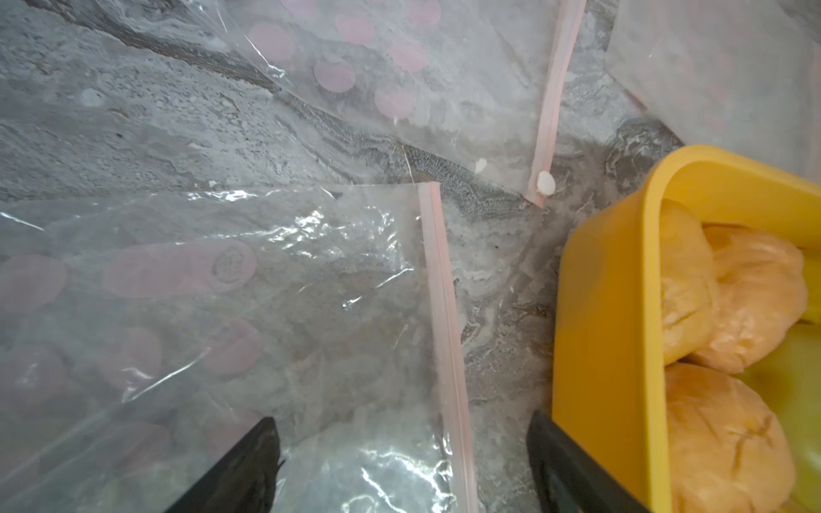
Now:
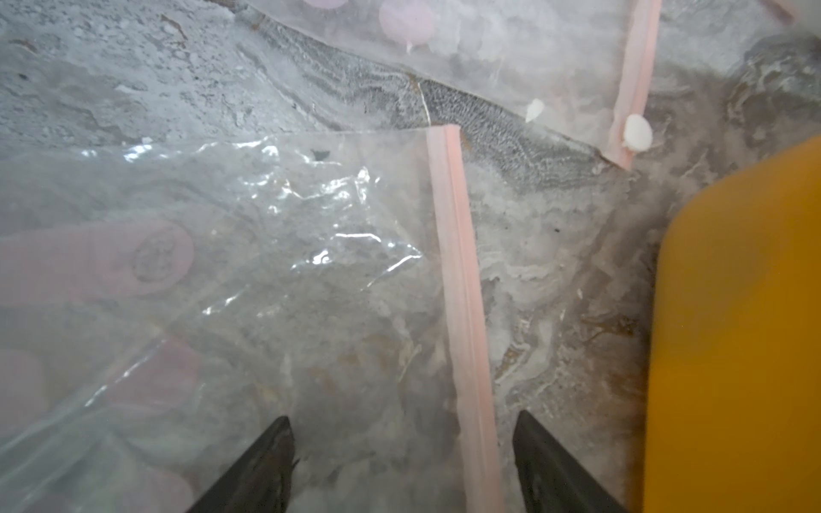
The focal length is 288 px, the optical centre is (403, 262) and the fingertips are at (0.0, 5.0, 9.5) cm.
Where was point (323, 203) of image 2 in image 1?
[346, 232]
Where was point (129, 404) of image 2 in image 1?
[210, 367]
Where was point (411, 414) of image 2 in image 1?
[402, 370]
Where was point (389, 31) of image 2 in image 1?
[381, 109]
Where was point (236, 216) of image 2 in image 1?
[283, 239]
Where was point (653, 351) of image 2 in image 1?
[556, 327]
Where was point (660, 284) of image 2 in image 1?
[560, 282]
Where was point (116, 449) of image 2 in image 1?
[202, 399]
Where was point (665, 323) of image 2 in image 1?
[561, 306]
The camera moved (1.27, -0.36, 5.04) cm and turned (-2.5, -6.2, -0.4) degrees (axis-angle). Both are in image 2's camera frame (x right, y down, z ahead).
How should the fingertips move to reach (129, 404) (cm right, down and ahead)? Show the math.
Same point in image 1: (210, 367)
Lens distortion: small
With the camera's turn undone = (210, 367) rotated by (2.5, 6.2, 0.4) degrees = (254, 346)
Disparity in x = 254 - 129 = 125 px
Pixels from centre = 254 - 403 = -149 px
Depth = (focal length · move right - pixels from centre · move ahead) / disparity = (288 · 1.27 - (-149) · 5.04) / 125 = (365.76 - (-750.96)) / 125 = 1116.72 / 125 = 8.9 cm
Right of the camera ≈ -8.5 cm
Down from the camera ≈ 4.1 cm
From the fingertips = (right, down, depth) - fingertips = (-8.5, 4.1, 8.9) - (0.0, 5.0, 9.5) = (-8.5, -0.9, -0.6) cm
Between the fingers? no
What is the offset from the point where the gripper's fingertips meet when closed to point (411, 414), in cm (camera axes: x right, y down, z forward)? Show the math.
Same point in image 1: (402, 370)
Lens distortion: small
With the camera's turn undone = (402, 370) rotated by (2.5, 6.2, 0.4) degrees = (432, 357)
Disparity in y = 357 - 414 = -57 px
Pixels from centre = 357 - 262 = 95 px
Depth = (focal length · move down - pixels from centre · move ahead) / disparity = (288 · (-0.36) - 95 · 5.04) / (-57) = (-103.68 - 478.8) / (-57) = -582.48 / (-57) = 10.2 cm
Right of the camera ≈ 0.3 cm
Down from the camera ≈ 5.0 cm
From the fingertips = (right, down, depth) - fingertips = (0.3, 5.0, 10.2) - (0.0, 5.0, 9.5) = (0.3, 0.0, 0.7) cm
Between the fingers? maybe
